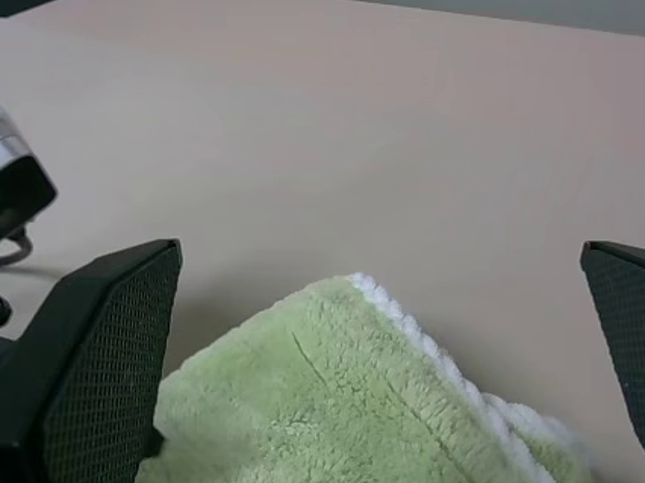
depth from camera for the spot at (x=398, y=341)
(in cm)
18.6 cm.
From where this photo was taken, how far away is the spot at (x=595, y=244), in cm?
10.1 cm.
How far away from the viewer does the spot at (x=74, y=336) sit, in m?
0.066 m.
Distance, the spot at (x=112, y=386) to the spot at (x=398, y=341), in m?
0.123 m.
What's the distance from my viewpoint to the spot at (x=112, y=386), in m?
0.074 m.
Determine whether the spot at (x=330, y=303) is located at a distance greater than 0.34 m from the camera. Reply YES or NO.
NO.
